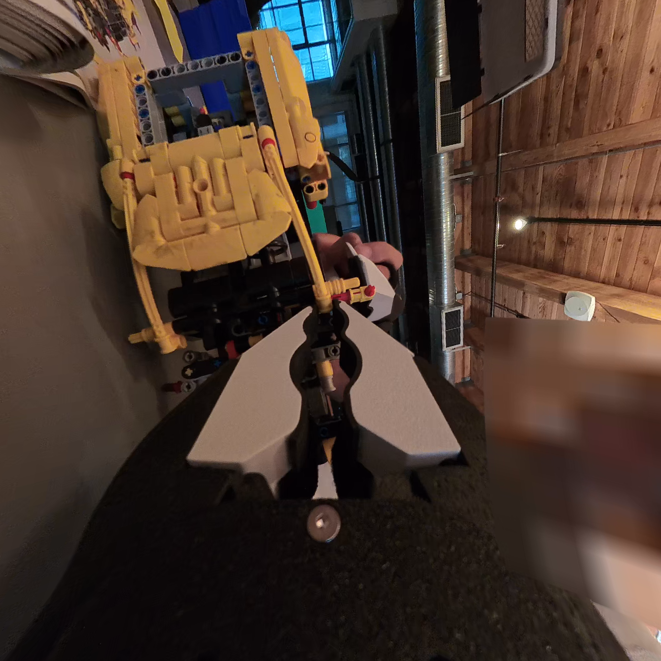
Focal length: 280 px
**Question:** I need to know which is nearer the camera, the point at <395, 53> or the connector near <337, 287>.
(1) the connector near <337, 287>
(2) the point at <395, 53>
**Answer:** (1)

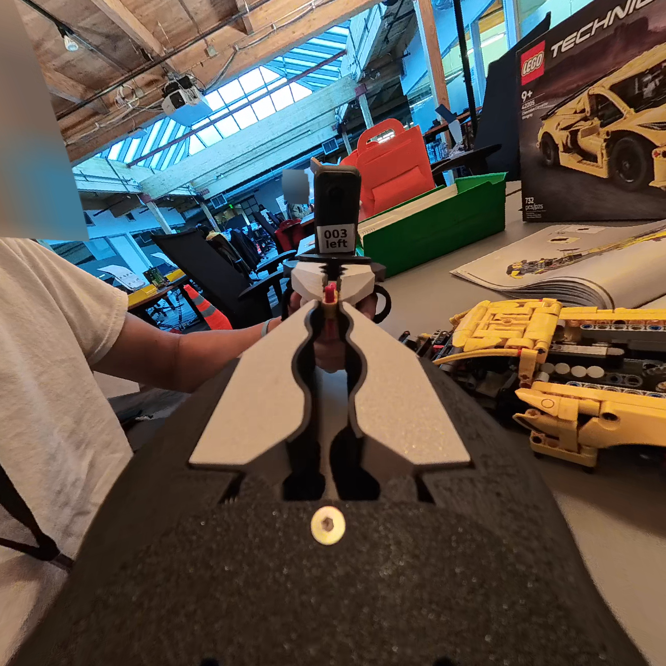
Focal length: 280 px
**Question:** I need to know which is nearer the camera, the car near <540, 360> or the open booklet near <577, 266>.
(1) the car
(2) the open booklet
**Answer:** (1)

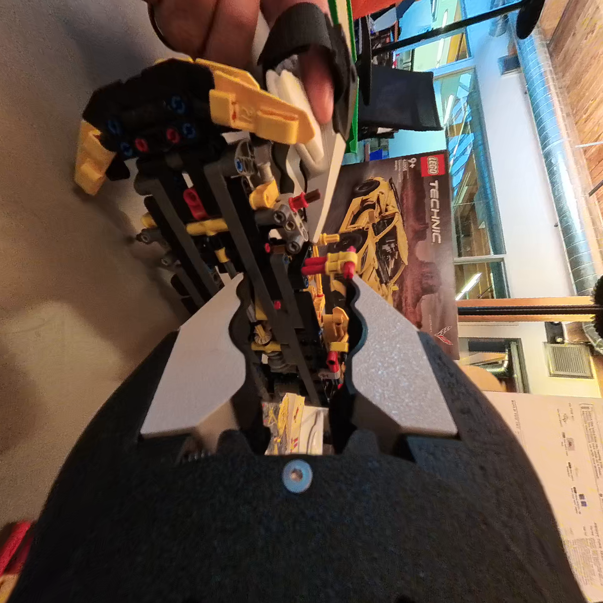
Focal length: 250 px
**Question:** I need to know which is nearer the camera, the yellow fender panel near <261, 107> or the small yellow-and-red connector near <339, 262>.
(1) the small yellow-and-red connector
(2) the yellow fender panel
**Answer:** (2)

